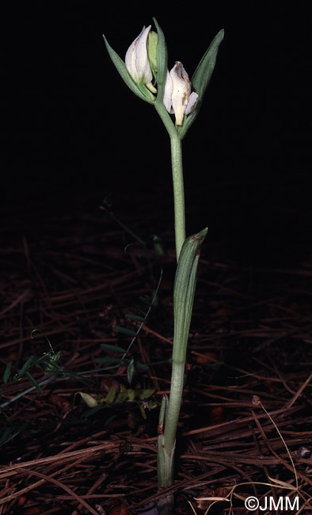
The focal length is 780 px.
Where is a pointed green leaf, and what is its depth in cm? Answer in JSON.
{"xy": [185, 293], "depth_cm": 25.7}
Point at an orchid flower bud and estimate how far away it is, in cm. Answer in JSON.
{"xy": [140, 60], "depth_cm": 25.1}
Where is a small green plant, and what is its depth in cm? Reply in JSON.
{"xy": [185, 110], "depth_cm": 25.4}
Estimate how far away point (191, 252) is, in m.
0.249
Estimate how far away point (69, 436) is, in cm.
31.0
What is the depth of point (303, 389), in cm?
33.4
